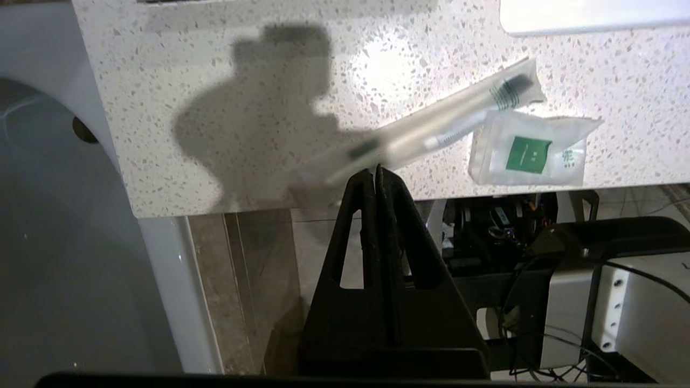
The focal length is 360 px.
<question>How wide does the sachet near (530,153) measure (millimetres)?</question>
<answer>53 millimetres</answer>
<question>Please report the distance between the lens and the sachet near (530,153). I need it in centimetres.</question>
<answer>27.3 centimetres</answer>
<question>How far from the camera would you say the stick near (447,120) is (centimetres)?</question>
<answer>28.3 centimetres</answer>
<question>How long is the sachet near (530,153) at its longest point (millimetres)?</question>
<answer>88 millimetres</answer>
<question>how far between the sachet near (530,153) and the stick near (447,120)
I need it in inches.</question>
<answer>2.7 inches</answer>
